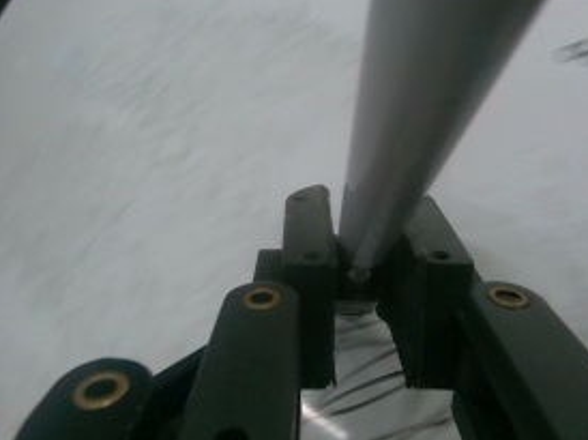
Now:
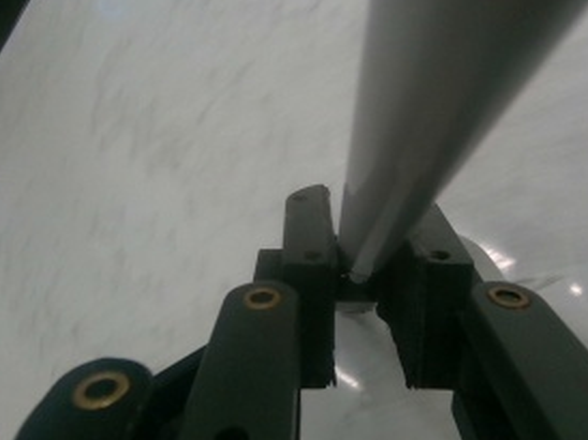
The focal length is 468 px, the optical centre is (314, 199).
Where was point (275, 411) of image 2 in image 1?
on the gripper
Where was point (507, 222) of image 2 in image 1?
hidden
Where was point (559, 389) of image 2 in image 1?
on the gripper
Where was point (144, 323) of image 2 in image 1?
out of view
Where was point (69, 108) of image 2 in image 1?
out of view
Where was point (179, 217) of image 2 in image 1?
[8, 401]
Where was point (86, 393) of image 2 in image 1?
on the gripper
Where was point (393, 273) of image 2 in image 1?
on the gripper
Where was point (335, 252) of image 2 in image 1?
on the gripper
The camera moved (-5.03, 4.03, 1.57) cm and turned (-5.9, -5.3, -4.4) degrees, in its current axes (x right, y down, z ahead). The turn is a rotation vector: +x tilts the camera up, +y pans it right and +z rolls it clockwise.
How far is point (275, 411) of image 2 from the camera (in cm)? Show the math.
Match in image 1: it moves with the camera, so can't triangulate
Depth ~ 5.0 cm
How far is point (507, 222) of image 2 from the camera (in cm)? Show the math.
Match in image 1: hidden, so can't triangulate
Depth ~ 11.0 cm
